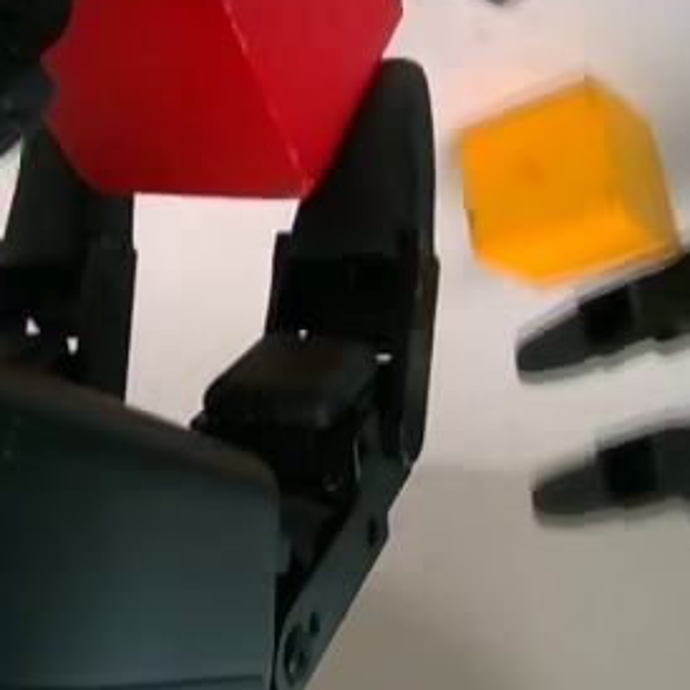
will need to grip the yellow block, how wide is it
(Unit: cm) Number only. 6.0
